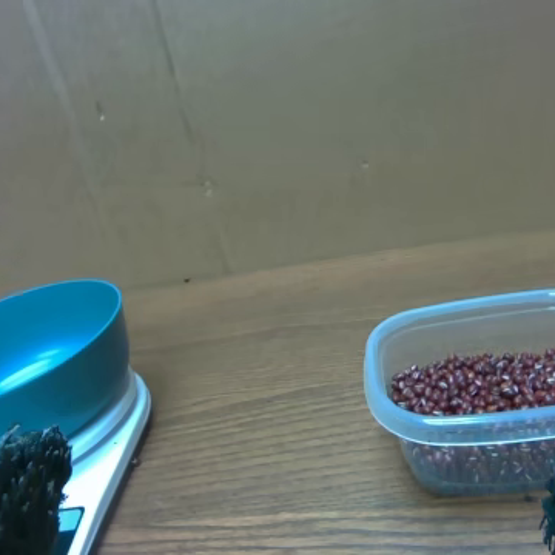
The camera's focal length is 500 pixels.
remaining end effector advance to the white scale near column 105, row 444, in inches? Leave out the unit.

7.9

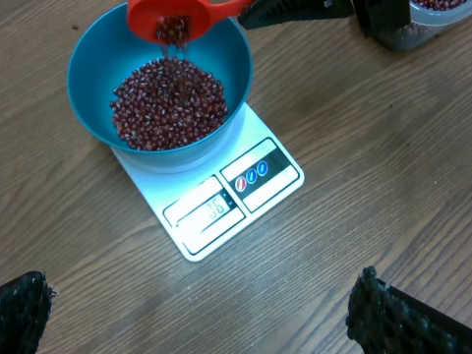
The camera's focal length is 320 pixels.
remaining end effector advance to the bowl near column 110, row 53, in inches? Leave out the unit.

11.1

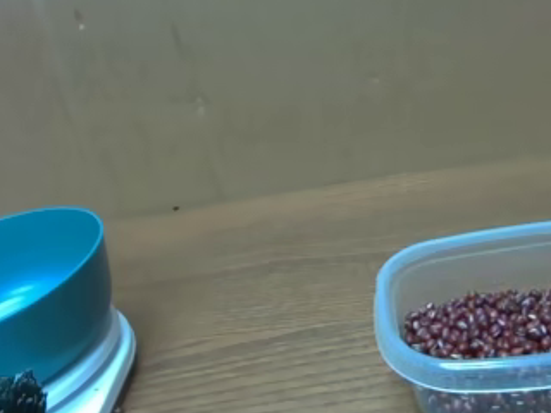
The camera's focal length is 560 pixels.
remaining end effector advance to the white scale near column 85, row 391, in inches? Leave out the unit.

7.9

